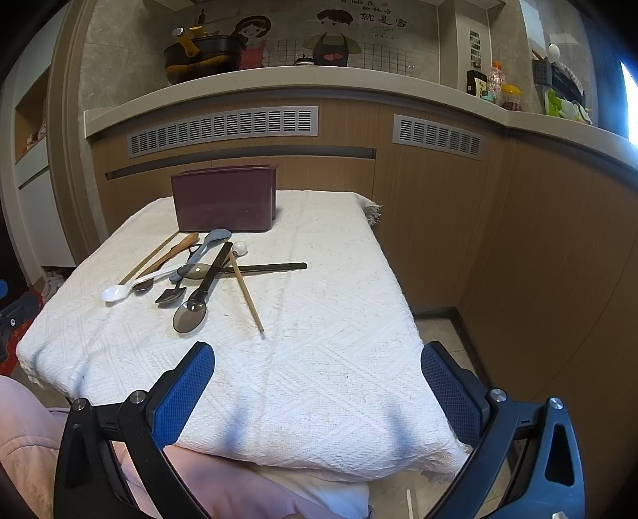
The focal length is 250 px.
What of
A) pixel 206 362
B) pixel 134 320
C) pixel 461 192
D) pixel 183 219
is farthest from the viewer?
pixel 461 192

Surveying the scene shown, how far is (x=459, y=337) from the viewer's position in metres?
0.84

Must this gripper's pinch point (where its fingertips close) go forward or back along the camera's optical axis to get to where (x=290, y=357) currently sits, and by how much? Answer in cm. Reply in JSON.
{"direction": "forward", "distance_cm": 7.2}

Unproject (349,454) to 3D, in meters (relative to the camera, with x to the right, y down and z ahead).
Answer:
(0.022, 0.125, 0.133)

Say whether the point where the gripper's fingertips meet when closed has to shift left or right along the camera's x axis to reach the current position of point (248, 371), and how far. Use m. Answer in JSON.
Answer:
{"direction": "left", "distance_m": 0.058}

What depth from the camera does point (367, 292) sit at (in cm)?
28.0

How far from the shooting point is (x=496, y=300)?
2.070ft

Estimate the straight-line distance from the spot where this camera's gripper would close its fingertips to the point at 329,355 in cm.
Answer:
8.5

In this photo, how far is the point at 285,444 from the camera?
136mm

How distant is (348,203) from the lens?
1.766ft

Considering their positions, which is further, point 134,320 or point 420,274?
point 420,274

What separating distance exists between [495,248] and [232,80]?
0.89 meters

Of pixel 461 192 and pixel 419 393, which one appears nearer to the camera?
pixel 419 393

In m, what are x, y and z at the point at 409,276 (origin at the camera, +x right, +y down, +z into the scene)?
(0.307, 0.016, 0.782)

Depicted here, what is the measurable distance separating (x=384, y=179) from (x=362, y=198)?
3.28 inches

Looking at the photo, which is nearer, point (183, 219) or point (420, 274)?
point (183, 219)

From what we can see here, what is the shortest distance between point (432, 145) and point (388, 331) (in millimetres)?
565

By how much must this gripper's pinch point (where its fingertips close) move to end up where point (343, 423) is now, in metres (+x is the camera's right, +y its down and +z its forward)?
(0.018, 0.073, 0.022)

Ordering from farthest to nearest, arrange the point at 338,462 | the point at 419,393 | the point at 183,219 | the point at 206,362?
the point at 183,219
the point at 419,393
the point at 338,462
the point at 206,362

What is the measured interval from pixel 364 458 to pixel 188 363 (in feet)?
0.43

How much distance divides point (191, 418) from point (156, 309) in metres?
0.15

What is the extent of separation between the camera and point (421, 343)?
0.22 m

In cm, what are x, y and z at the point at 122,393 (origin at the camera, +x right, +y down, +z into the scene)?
(-17.1, 10.7, 14.3)

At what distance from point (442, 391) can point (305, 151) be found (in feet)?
2.01

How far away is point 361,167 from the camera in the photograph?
1.949 ft

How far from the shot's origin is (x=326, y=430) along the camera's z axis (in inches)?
5.77

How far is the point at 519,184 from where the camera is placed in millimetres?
487
